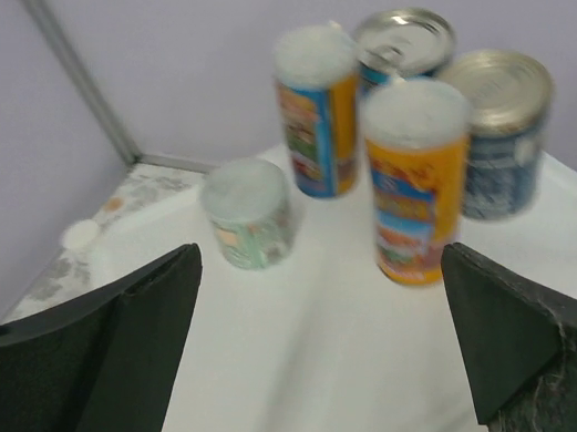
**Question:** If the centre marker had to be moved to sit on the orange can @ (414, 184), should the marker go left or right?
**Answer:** Right.

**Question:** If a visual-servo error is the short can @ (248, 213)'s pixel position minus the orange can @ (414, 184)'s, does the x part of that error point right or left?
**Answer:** Left.

